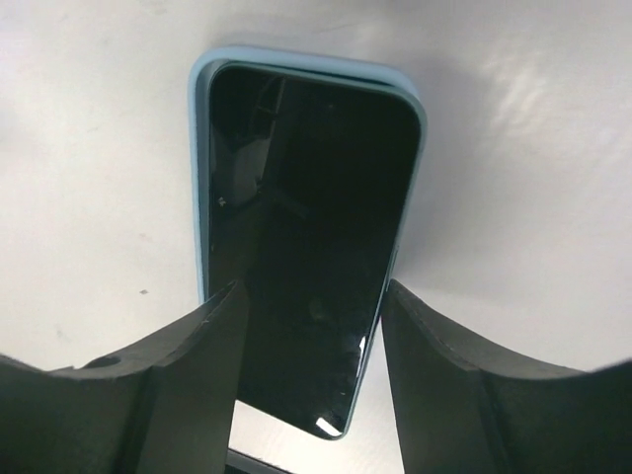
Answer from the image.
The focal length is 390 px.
Operator: How far does the phone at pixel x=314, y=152 lie from the point of view of this shot, in cm? Tell me briefly.
Robot: 12.3 centimetres.
